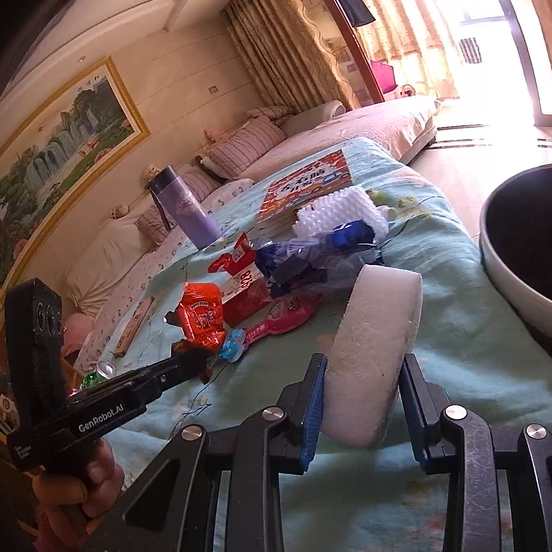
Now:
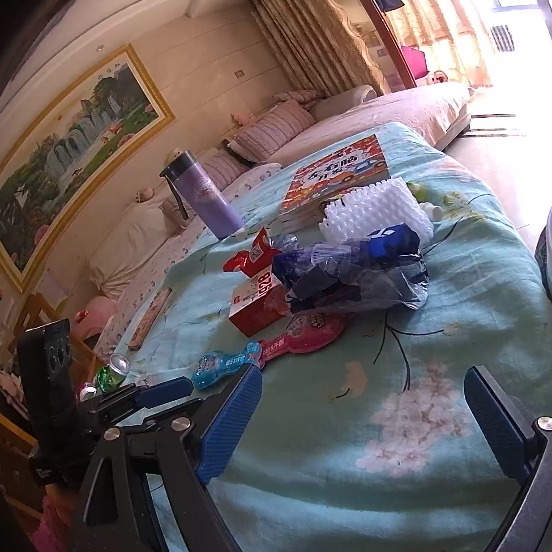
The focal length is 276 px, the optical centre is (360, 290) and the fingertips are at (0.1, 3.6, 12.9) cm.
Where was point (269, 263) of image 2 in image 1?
[250, 261]
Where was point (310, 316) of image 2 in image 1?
[286, 301]
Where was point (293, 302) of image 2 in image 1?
[272, 287]
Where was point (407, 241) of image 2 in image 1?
[363, 232]
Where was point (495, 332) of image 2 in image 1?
[439, 300]
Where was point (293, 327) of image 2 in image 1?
[272, 312]
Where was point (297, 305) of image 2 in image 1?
[276, 290]
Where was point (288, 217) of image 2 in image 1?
[264, 225]
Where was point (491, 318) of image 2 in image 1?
[435, 289]
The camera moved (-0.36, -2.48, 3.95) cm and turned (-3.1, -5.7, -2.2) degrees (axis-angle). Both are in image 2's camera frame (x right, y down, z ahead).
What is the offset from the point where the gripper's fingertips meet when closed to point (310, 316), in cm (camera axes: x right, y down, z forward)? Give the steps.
Same point in image 1: (286, 301)
Lens distortion: small
Corrected for the turn = (286, 301) rotated by (3.1, 5.7, 2.2) degrees = (315, 284)
Parallax in y = 284 - 316 = -32 px
Pixels from centre = 284 - 290 = -6 px
Depth = (focal length × move down - pixels from centre × move ahead) / parallax = (276 × (-2.48) - (-6) × 3.95) / (-32) = (-684.48 - (-23.7)) / (-32) = -660.78 / (-32) = 20.6 cm
Right of the camera = (x - centre x) × depth / focal length = (310 - 360) × 20.6 / 276 = -3.7 cm
Down from the camera = (y - centre y) × depth / focal length = (316 - 290) × 20.6 / 276 = 1.9 cm
Offset = (right, down, depth) - fingertips = (-3.7, 1.9, 20.6) - (0.1, 3.6, 12.9) = (-3.8, -1.7, 7.7) cm
Between the fingers? no
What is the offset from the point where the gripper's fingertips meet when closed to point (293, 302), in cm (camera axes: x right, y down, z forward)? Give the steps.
Same point in image 1: (272, 287)
Lens distortion: small
Corrected for the turn = (272, 287) rotated by (3.1, 5.7, 2.2) degrees = (302, 270)
Parallax in y = 270 - 302 = -32 px
Pixels from centre = 270 - 290 = -20 px
Depth = (focal length × move down - pixels from centre × move ahead) / parallax = (276 × (-2.48) - (-20) × 3.95) / (-32) = (-684.48 - (-79)) / (-32) = -605.48 / (-32) = 18.9 cm
Right of the camera = (x - centre x) × depth / focal length = (293 - 360) × 18.9 / 276 = -4.6 cm
Down from the camera = (y - centre y) × depth / focal length = (302 - 290) × 18.9 / 276 = 0.8 cm
Offset = (right, down, depth) - fingertips = (-4.6, 0.8, 18.9) - (0.1, 3.6, 12.9) = (-4.7, -2.8, 6.0) cm
Between the fingers? no
